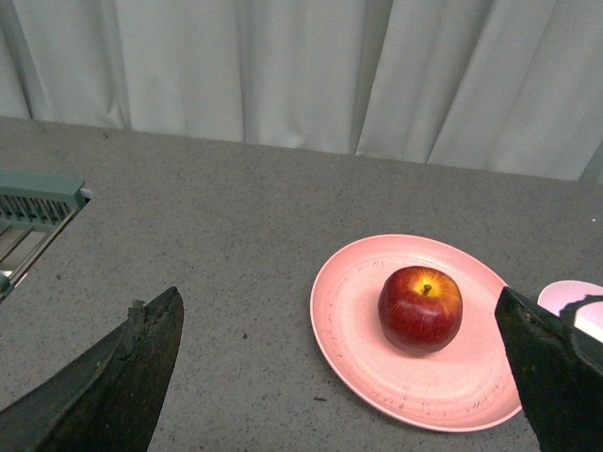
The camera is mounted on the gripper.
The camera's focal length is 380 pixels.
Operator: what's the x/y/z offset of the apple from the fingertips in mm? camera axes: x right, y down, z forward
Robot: [95, 48, 229]
